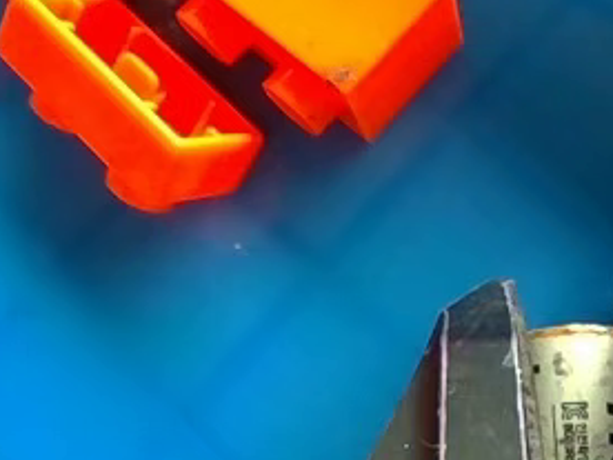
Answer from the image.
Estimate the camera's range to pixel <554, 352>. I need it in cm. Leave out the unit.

8.8

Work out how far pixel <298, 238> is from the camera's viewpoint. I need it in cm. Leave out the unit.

11.5

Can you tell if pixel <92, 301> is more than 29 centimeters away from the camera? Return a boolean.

False

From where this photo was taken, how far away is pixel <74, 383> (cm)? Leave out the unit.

11.6

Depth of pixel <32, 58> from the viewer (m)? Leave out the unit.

0.114

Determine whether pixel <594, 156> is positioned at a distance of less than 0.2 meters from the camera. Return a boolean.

True

